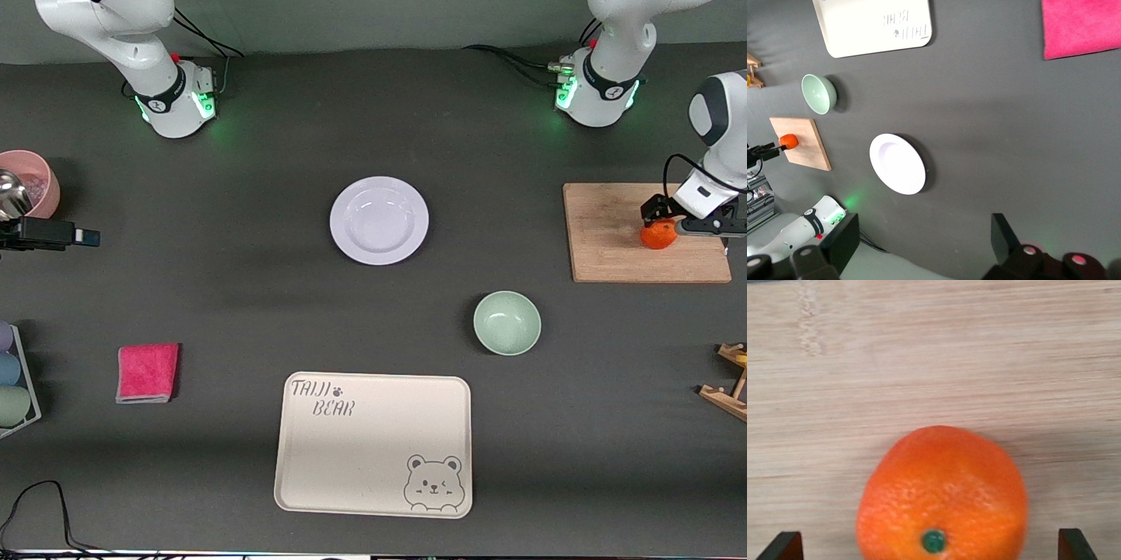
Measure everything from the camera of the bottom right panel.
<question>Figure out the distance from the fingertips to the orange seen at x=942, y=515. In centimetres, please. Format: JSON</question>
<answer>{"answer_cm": 2.1}</answer>
